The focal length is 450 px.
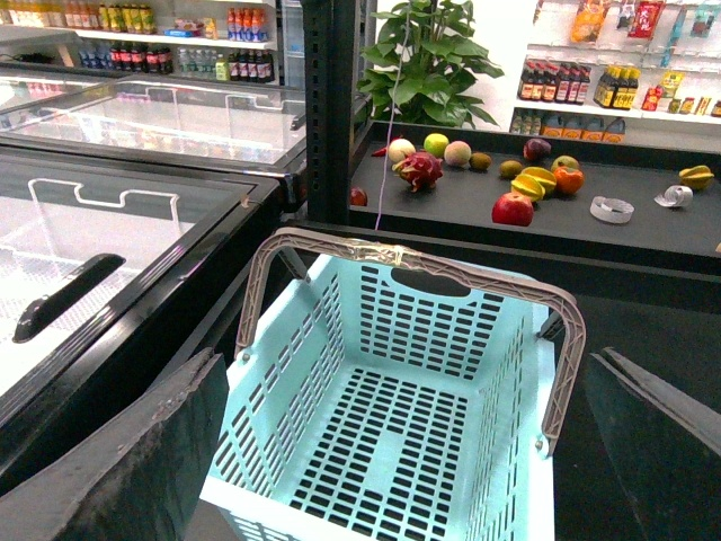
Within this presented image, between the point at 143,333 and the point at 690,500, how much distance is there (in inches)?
21.61

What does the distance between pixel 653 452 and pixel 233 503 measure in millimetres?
299

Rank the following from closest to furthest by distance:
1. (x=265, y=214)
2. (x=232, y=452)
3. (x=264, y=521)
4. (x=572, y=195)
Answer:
(x=264, y=521)
(x=232, y=452)
(x=265, y=214)
(x=572, y=195)

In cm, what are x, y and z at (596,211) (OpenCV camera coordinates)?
(65.1, -17.9, 123.0)

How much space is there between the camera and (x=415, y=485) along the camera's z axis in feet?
1.734

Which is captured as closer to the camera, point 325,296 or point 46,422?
point 46,422

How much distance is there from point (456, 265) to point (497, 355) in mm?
311

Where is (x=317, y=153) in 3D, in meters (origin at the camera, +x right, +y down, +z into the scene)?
(-0.083, -0.240, 0.881)

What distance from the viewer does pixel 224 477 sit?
40.8 cm

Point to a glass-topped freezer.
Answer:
(114,227)

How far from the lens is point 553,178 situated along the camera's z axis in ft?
4.321

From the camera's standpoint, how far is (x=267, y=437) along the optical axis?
0.481m

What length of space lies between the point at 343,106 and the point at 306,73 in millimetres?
90

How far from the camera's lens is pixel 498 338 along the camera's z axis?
1.983 ft

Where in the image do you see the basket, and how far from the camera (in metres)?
[395,417], 0.610 metres

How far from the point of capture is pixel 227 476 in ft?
1.348

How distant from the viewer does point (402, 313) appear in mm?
635

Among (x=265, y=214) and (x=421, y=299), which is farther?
(x=265, y=214)

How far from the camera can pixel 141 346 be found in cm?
52.7
